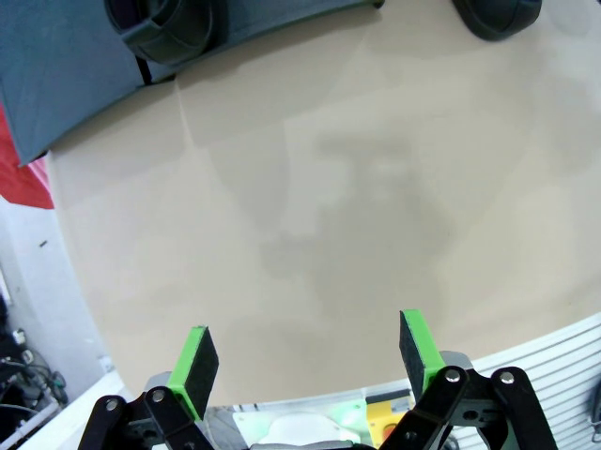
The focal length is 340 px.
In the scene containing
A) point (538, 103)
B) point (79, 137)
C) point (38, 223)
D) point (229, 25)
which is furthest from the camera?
point (38, 223)

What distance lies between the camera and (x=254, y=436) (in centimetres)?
54.9

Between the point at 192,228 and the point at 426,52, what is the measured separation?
0.989 feet

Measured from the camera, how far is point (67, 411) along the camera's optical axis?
1.157 meters

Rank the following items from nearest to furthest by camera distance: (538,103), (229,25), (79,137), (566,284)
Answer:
(229,25) < (538,103) < (566,284) < (79,137)

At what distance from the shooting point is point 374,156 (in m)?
0.309

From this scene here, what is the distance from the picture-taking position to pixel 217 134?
12.98 inches

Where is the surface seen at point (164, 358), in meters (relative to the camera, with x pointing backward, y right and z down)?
(-0.395, -0.177, 0.165)

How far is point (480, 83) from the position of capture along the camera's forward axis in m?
0.277

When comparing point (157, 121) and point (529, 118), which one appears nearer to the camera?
point (529, 118)

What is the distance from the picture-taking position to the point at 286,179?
0.327m

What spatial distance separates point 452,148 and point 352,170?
99 mm

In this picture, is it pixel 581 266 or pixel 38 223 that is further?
pixel 38 223

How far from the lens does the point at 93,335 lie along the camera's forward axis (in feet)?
5.209

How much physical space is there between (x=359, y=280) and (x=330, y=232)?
0.185 ft

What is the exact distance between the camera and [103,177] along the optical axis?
1.186ft

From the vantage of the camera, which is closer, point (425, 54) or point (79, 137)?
point (425, 54)

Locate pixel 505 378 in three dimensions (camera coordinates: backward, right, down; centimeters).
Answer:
(-8.7, 6.4, 4.7)

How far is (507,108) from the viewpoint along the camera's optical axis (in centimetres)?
27.7

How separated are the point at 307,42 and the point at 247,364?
0.356m

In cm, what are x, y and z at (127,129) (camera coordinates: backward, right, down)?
(-34.5, -20.1, -11.7)

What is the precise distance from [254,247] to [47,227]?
178.4cm

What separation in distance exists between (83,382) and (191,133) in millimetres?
2171
